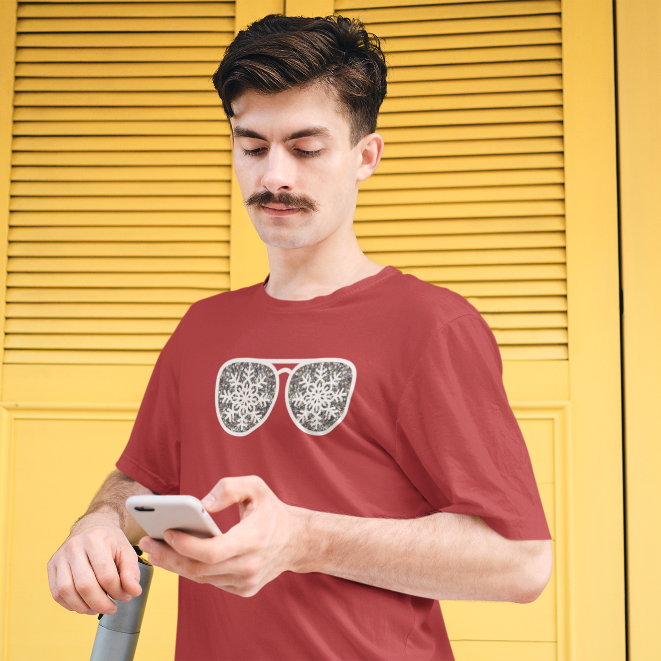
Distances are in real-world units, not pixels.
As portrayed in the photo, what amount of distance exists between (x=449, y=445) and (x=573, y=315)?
0.65 metres

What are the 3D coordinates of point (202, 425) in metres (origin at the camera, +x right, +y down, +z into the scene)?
(-0.18, 0.13, 0.86)

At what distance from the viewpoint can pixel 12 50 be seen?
4.48 feet

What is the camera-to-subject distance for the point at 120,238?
135cm

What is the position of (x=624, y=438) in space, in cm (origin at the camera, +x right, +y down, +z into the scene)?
(57, 21, 119)

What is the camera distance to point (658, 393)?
118 cm

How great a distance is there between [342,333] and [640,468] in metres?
0.72

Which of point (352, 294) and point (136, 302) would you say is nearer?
point (352, 294)

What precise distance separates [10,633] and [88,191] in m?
0.94

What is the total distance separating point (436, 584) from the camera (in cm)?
70

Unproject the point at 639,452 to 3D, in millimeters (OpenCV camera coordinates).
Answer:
(586, 231, 1176)

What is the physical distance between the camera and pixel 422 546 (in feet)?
2.28

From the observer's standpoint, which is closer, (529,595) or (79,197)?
(529,595)

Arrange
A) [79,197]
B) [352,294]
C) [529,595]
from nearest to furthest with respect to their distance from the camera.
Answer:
[529,595] → [352,294] → [79,197]

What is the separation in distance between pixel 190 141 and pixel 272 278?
539 mm

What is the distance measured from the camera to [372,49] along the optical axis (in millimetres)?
954

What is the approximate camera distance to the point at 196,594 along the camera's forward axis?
822mm

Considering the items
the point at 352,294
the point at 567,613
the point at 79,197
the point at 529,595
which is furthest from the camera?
the point at 79,197

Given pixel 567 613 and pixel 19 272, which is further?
pixel 19 272

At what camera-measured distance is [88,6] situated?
1366 millimetres

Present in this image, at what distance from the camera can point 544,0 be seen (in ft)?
4.17

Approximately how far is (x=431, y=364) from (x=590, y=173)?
2.38 ft

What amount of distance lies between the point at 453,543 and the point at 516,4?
110cm
